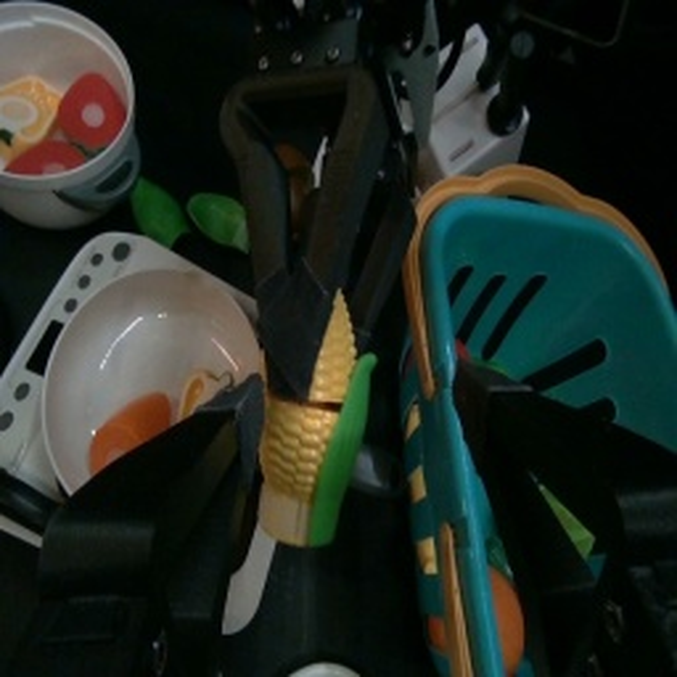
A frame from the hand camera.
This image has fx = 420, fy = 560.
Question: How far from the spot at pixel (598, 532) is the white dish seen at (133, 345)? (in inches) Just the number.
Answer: 10

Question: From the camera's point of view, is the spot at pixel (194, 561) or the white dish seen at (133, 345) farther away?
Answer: white dish seen at (133, 345)

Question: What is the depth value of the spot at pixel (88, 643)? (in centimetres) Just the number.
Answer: 7

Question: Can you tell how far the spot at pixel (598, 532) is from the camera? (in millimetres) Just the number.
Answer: 76

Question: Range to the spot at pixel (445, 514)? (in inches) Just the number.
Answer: 7

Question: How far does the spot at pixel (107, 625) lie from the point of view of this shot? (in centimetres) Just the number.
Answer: 7

